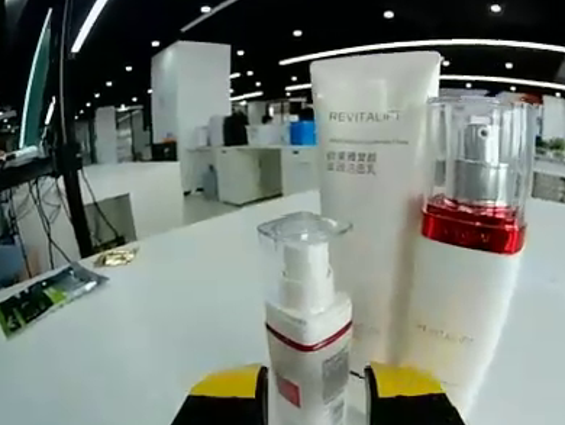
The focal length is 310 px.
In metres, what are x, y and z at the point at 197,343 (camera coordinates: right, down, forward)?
(-0.071, 0.104, 0.227)

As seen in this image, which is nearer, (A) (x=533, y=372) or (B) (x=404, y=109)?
(B) (x=404, y=109)

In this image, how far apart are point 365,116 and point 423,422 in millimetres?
108

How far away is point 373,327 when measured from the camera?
126mm

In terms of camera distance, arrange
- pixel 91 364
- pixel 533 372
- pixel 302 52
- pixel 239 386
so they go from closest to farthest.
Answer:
1. pixel 239 386
2. pixel 533 372
3. pixel 91 364
4. pixel 302 52

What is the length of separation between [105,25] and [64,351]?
478.6 centimetres

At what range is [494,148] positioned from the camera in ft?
0.254

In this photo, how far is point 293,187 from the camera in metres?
3.078

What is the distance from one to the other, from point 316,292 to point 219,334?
17.2 centimetres

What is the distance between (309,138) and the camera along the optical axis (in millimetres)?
3067

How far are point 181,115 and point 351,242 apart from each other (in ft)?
15.123

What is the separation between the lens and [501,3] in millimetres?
2378

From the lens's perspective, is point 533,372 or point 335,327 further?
point 533,372

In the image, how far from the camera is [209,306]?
0.925 ft

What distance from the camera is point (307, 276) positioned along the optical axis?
0.096 m

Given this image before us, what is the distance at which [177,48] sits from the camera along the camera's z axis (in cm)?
400.4

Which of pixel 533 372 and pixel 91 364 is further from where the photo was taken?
pixel 91 364

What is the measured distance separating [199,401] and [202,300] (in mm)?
223

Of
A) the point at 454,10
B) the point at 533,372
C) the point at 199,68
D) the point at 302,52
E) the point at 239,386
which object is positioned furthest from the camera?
the point at 302,52

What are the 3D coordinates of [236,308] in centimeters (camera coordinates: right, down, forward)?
(-4.4, 8.9, 27.8)

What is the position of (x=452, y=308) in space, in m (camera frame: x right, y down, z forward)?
(0.055, 0.031, 0.086)

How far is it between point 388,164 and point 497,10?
448.3cm

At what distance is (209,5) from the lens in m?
3.323
